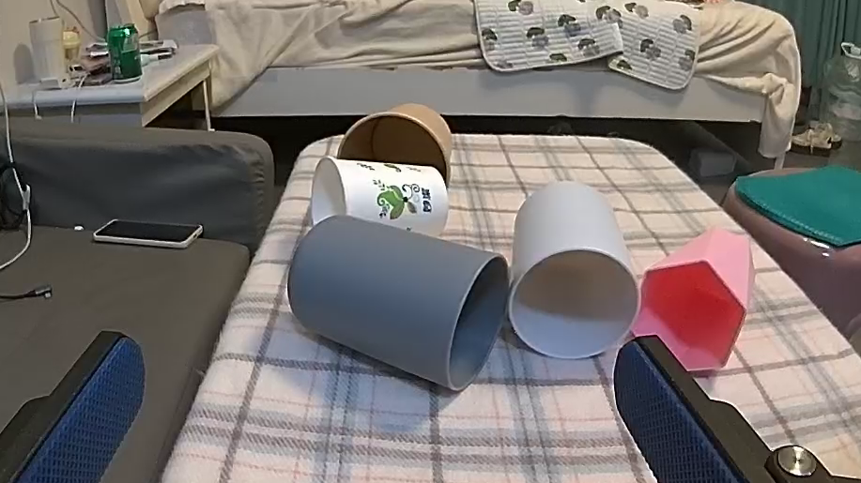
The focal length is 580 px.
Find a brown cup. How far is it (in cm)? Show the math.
Position in the image: (410, 131)
Endpoints: (353, 125), (451, 146)
Size in the image = √((451 − 353)² + (146 − 125)²) = 100 px
Physical size ≈ 7.7 cm
Depth = focal length × physical size / size in the image = 580 × 7.7 / 100 = 44.7 cm
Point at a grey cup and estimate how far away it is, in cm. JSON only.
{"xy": [422, 305], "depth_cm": 25.8}
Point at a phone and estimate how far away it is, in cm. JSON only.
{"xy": [124, 229], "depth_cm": 84.0}
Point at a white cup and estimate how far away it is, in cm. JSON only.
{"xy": [573, 301], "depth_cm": 30.3}
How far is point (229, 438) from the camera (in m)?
0.245
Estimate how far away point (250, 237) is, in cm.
86.1
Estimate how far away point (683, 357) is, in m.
0.270
